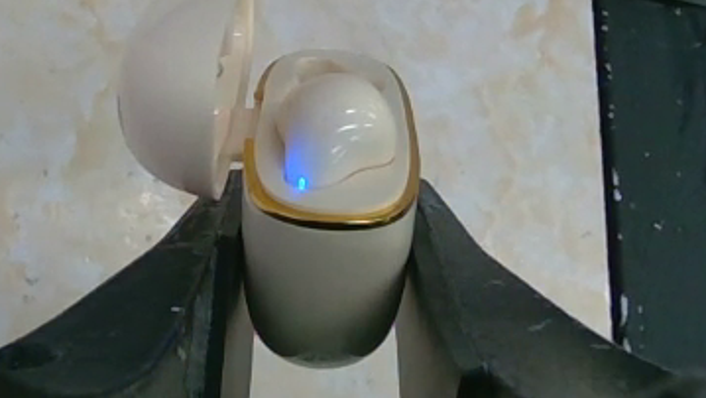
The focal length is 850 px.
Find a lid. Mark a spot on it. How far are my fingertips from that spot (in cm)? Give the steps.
Where the fingertips would meet: pixel (322, 201), depth ~ 14.9 cm
Lid: pixel (183, 79), depth ~ 10.4 cm
Ahead = object depth - fingertip depth = 10.4 - 14.9 = -4.5 cm
Right of the fingertips ~ -1.7 cm
Down from the fingertips ~ -2.1 cm
Distance = sqrt(ahead**2 + right**2 + down**2) = sqrt((-4.5)**2 + (-1.7)**2 + (-2.1)**2) = 5.2 cm
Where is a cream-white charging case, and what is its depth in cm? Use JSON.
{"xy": [329, 233], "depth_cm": 9.8}
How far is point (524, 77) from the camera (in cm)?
45.4
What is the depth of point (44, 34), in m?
0.390
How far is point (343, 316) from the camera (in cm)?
10.4
